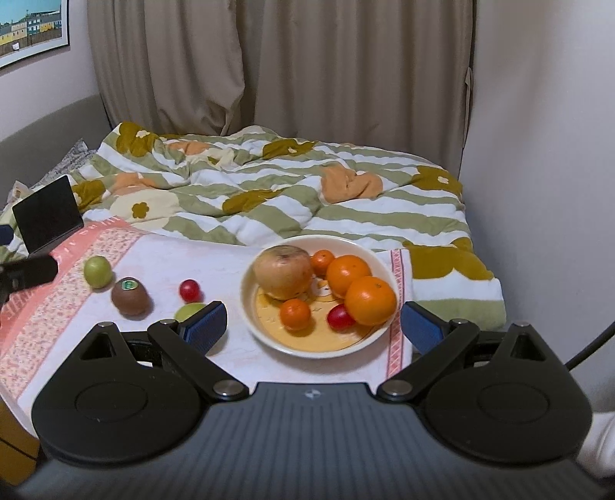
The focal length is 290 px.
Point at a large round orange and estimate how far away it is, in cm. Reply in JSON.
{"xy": [370, 301], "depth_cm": 29.0}
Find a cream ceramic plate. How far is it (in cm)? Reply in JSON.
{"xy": [259, 311], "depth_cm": 34.7}
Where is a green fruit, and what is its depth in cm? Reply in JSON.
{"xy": [97, 269], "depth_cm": 34.9}
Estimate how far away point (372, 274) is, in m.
0.385
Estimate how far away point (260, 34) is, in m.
1.128
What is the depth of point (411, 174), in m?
1.019
